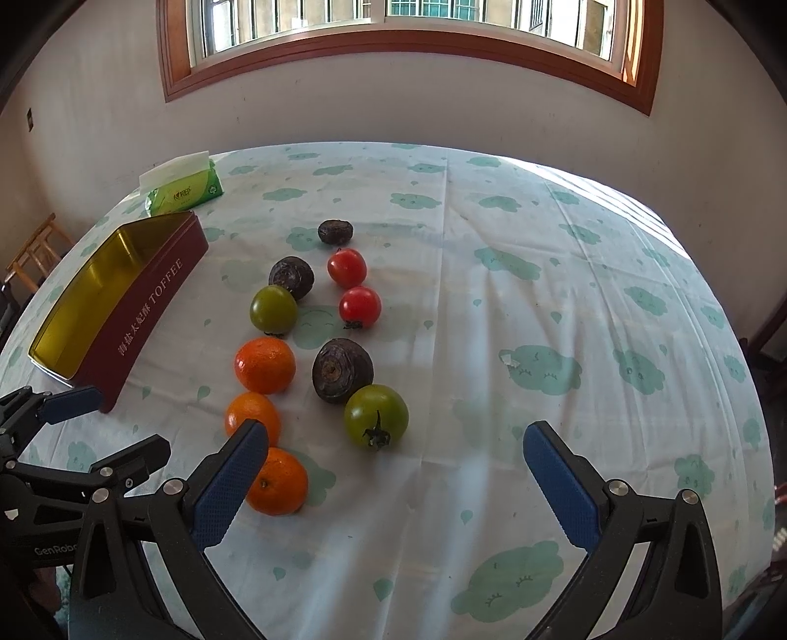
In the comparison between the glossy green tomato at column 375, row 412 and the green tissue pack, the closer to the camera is the glossy green tomato.
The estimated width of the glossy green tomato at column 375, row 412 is 1.4 in.
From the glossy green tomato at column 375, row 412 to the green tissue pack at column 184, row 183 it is 18.5 in.
